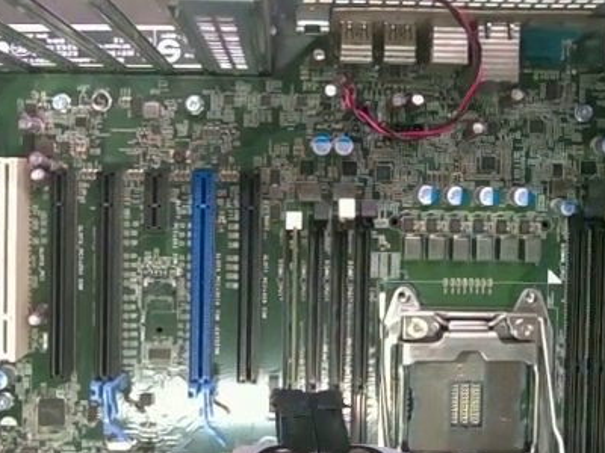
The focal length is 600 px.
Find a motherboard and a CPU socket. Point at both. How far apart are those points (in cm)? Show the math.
Motherboard: pixel (253, 181), depth: about 25.8 cm
CPU socket: pixel (465, 387), depth: about 26.0 cm
Offset across the image: about 12.9 cm
Depth offset = 26.0 - 25.8 = 0.2 cm
Distance = sqrt(offset across the image^2 + depth offset^2) = sqrt(12.9^2 + 0.2^2) = 12.9 cm
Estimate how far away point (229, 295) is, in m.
0.26
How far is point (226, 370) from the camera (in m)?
0.26
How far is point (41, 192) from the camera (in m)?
0.26
